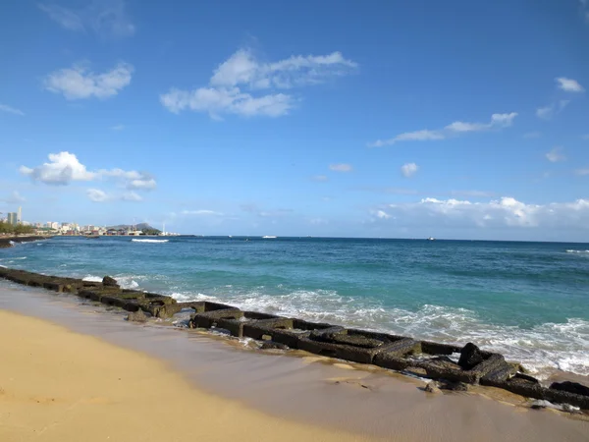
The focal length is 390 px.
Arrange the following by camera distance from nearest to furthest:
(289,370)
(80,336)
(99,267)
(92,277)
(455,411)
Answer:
(455,411), (289,370), (80,336), (92,277), (99,267)

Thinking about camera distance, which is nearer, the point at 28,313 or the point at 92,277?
the point at 28,313

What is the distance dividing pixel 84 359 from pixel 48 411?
8.07ft

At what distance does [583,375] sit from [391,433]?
500cm

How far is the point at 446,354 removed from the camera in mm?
8148

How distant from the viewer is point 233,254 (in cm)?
4541

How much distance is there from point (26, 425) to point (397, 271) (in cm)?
2551

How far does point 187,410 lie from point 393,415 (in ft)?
8.29

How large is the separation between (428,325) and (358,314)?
225 centimetres

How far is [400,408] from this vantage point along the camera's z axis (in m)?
5.20

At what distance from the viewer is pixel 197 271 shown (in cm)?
2609

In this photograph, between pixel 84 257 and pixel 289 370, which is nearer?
pixel 289 370

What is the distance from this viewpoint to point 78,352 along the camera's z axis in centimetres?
727

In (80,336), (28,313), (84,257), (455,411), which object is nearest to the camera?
(455,411)

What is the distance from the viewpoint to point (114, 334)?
9.04m

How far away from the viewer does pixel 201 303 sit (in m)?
12.7

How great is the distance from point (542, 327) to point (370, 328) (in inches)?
194

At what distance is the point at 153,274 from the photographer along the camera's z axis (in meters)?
24.6

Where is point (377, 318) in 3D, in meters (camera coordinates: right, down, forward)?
(2.55, 3.01, 12.15)

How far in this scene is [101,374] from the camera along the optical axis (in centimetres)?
601

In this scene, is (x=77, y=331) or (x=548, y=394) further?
(x=77, y=331)

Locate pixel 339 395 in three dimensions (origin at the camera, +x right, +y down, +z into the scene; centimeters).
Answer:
(63, 246, 558)

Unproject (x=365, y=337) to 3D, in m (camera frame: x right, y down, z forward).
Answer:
(1.59, 2.59, 8.79)
